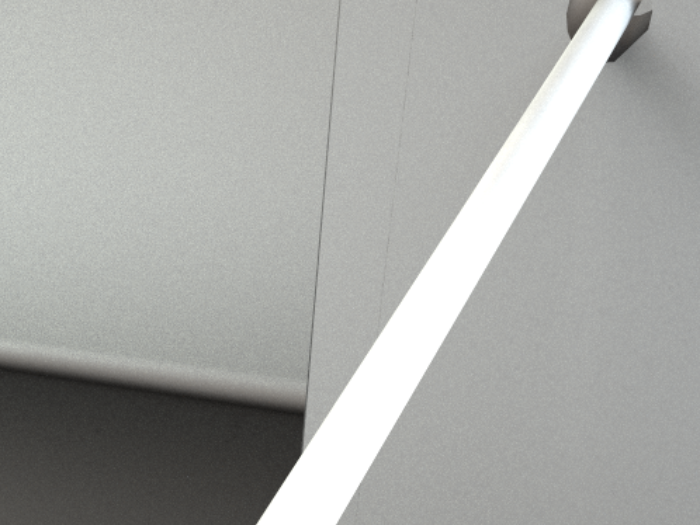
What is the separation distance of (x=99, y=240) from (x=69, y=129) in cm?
4

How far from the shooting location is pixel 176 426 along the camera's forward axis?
0.33 metres

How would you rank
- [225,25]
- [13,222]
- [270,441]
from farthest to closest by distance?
1. [13,222]
2. [225,25]
3. [270,441]

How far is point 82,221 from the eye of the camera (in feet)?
1.41

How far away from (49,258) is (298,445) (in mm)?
158

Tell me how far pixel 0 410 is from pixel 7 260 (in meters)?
0.13

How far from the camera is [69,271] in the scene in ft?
1.42

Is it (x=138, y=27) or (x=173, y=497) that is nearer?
(x=173, y=497)

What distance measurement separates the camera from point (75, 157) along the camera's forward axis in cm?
43

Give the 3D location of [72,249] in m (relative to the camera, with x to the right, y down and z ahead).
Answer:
(-0.10, 0.00, 0.43)

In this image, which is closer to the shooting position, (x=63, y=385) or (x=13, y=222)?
(x=63, y=385)

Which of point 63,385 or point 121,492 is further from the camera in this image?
point 63,385

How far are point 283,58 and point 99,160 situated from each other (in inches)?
3.1

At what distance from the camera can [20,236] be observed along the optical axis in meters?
0.44

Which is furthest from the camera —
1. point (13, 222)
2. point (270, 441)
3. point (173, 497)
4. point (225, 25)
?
point (13, 222)

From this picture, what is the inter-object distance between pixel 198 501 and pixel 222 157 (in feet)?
0.63

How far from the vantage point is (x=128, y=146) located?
0.42m

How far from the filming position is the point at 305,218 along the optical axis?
40cm

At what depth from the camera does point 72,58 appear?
17.1 inches

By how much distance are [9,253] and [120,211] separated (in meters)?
0.05

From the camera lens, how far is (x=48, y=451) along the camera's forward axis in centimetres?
27

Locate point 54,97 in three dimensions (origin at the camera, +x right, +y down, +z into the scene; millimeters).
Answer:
(-106, -59, 438)

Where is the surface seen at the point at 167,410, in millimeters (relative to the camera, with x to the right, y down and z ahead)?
(-53, 43, 362)
